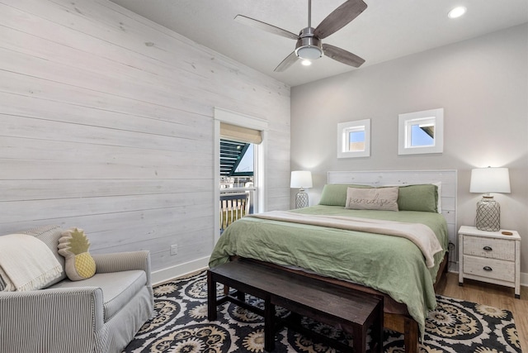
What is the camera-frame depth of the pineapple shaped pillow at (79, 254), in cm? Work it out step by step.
Edges: (67, 229), (84, 280)
True span across the view ≈ 37.9 cm
Apparent span = sqrt((84 - 67)^2 + (280 - 229)^2) = 54 px
Focal length ≈ 260 px
Distance from the camera = focal length * true span / apparent span = 260 * 37.9 / 54 = 182.5 cm
